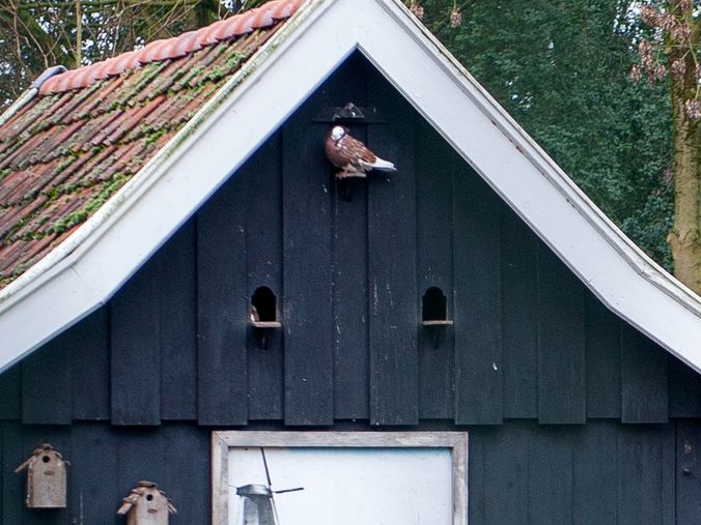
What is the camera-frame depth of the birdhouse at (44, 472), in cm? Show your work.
Opposite edges: (45, 443), (45, 509)
Real size parallel to the image plane ≈ 30.6 cm
Size in the image = 509 − 443 = 66 px
Focal length ≈ 3980 px
Depth = focal length × real size ÷ size in the image = 3980 × 30.6 ÷ 66 = 1845.3 cm
